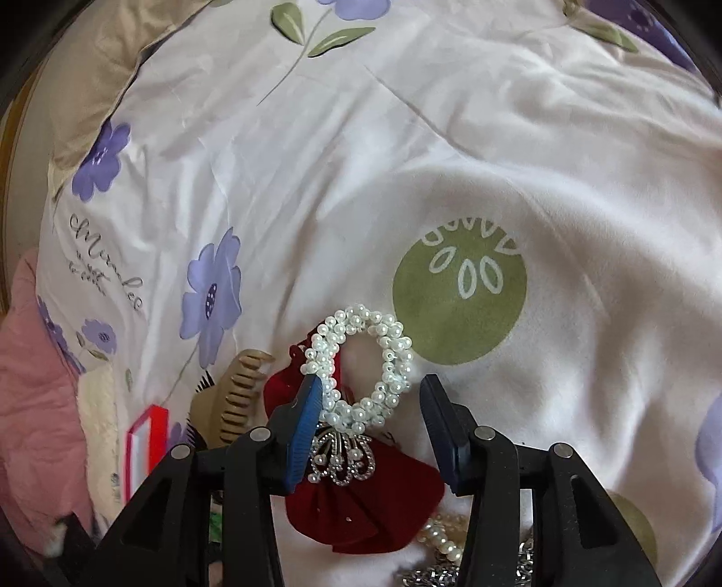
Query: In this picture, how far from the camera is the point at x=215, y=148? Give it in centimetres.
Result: Estimated at 29.7 centimetres.
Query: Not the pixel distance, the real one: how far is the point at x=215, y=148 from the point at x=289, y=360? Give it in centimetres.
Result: About 32.3 centimetres apart.
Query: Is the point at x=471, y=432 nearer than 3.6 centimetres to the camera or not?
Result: No
